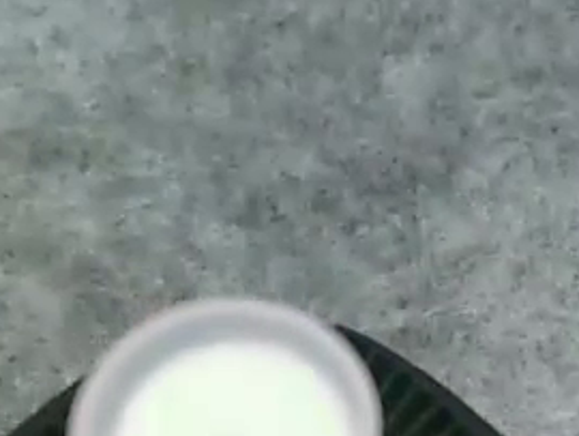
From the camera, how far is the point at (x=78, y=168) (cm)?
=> roughly 14.6 centimetres
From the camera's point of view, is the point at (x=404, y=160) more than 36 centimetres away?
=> no
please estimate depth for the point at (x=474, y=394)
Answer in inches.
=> roughly 6.3 inches
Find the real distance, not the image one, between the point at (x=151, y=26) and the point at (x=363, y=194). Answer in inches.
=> roughly 1.6 inches
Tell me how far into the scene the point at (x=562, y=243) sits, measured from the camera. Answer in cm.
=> roughly 15.4 centimetres
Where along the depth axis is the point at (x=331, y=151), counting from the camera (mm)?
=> roughly 148 millimetres
